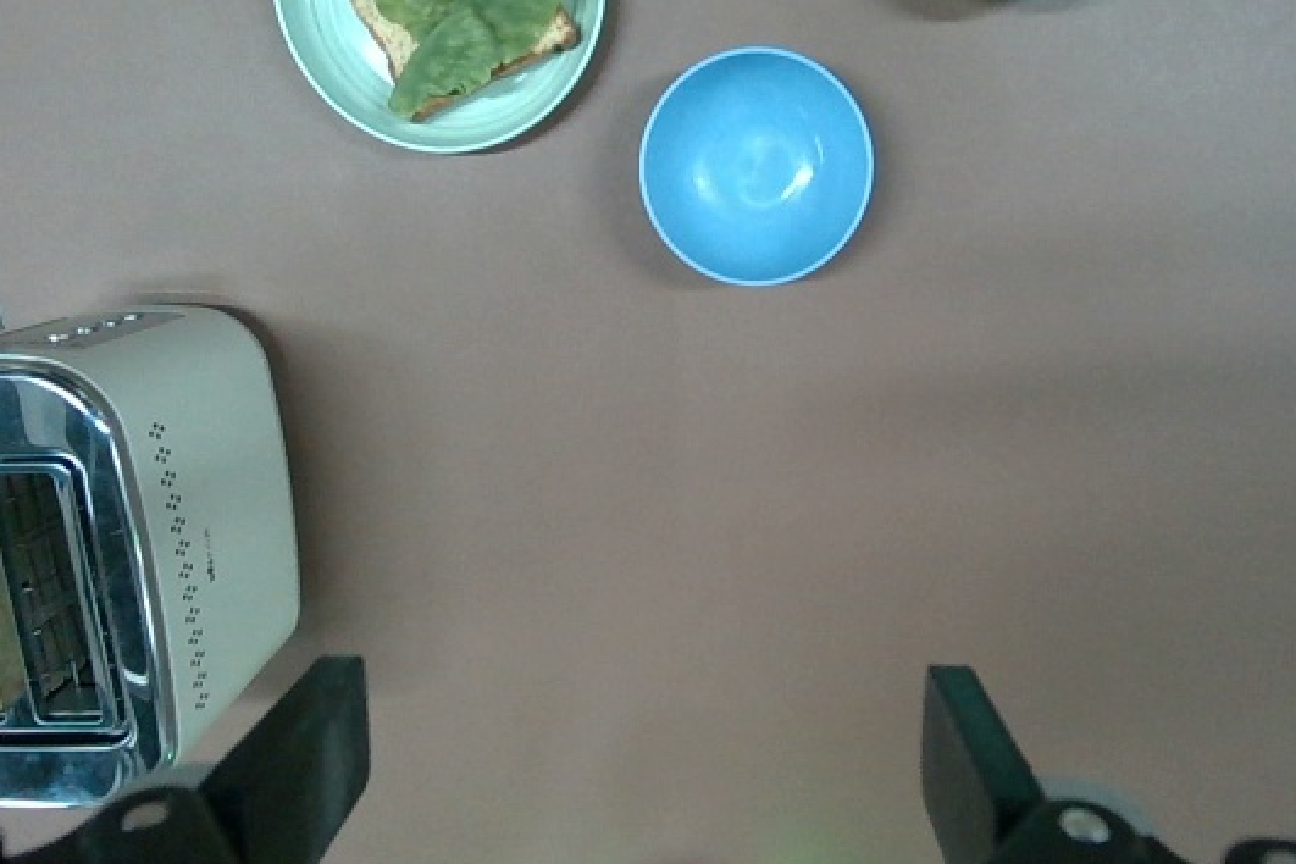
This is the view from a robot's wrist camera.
Test: the blue bowl located at (755, 159) width greater than 2.3 inches? (Y/N)
Y.
how far is the green plate located at (333, 45) from the blue bowl located at (755, 159) in real life
I get 10.5 inches.
Compute the depth of the blue bowl located at (755, 159) in camera coordinates.
Looks like 22.9 inches.
